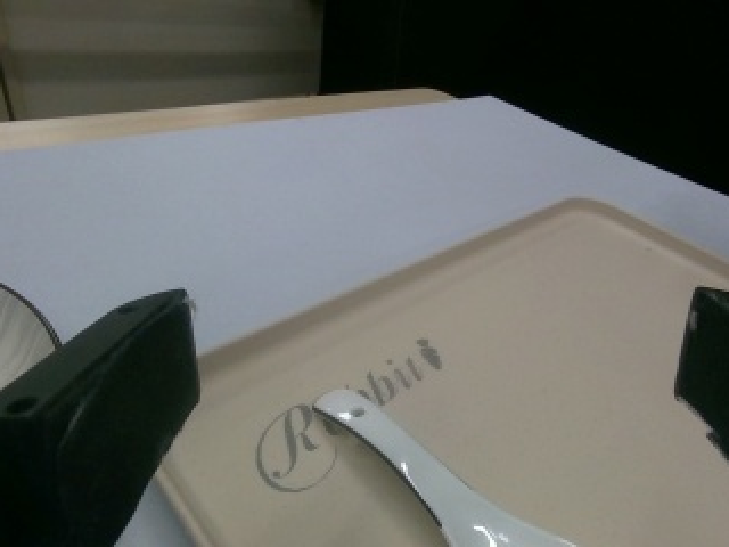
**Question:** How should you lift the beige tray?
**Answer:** Keep it level and lift slowly.

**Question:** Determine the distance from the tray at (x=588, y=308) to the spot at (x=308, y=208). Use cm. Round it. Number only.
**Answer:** 18

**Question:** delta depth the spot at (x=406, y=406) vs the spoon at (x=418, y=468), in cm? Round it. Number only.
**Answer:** 4

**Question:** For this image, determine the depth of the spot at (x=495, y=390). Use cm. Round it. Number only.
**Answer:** 22

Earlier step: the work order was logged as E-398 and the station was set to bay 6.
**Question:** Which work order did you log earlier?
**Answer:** The work order I logged was E-398.

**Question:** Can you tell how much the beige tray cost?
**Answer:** No, I can't tell its price from the photo.

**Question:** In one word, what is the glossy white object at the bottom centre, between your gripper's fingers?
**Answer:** Spoon

